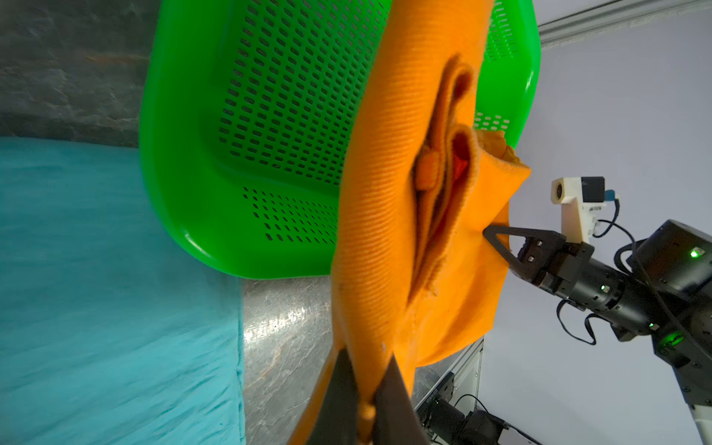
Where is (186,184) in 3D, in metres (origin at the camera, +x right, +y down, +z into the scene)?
(-0.081, -0.015, 0.118)

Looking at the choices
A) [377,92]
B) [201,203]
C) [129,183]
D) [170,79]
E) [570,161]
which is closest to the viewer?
[377,92]

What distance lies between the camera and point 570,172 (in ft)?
1.797

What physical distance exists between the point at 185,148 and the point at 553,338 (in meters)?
0.819

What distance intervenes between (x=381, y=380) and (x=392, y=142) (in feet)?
0.181

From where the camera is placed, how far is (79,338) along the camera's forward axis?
14.0 centimetres

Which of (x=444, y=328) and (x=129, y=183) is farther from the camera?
(x=444, y=328)

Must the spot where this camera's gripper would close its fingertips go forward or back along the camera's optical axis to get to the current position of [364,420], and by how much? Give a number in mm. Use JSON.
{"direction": "back", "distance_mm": 38}

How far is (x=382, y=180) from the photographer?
0.063 metres

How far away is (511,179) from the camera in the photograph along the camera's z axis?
0.263 meters

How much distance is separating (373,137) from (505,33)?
308 millimetres

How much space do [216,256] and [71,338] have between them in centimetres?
9.7

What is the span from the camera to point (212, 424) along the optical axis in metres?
0.201

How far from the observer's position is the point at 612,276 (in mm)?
261

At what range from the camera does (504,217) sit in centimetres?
30.1

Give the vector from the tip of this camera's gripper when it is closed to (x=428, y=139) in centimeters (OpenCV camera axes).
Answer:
(2.1, -7.2, -2.2)

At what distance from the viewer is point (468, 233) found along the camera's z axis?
27.7 cm

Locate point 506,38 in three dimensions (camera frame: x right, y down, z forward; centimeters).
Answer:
(16.3, -18.5, 27.2)

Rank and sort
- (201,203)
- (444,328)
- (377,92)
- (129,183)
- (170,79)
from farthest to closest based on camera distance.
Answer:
(444,328) → (129,183) → (201,203) → (170,79) → (377,92)

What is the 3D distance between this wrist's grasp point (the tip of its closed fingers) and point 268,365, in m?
0.207

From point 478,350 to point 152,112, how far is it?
2.851ft

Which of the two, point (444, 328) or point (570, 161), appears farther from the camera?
point (570, 161)

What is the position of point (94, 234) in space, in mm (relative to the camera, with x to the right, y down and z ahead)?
(-148, 8, 140)

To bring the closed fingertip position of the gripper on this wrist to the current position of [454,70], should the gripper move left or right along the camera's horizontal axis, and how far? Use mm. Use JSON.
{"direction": "right", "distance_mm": 27}

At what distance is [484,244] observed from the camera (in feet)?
0.983

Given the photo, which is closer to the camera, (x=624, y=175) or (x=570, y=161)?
(x=624, y=175)

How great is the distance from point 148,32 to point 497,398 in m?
1.016
